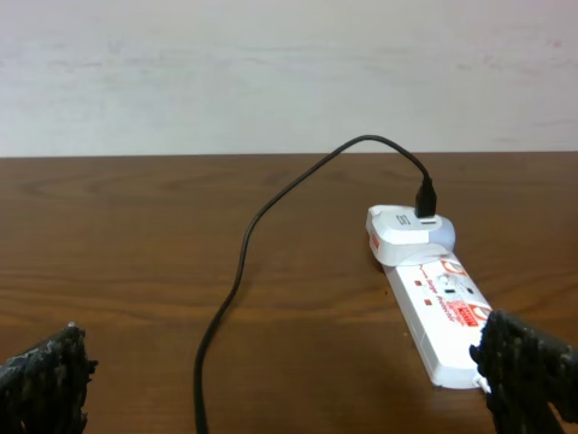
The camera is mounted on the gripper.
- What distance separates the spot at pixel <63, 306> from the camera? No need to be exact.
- 328mm
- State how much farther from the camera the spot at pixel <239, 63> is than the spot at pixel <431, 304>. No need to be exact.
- 242mm
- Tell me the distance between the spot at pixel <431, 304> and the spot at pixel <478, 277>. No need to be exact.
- 96mm
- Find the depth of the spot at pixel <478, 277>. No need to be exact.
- 371mm
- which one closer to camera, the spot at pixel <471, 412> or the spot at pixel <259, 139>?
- the spot at pixel <471, 412>
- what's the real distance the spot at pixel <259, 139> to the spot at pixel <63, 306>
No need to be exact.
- 372mm
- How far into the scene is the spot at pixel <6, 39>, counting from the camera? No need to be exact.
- 506mm
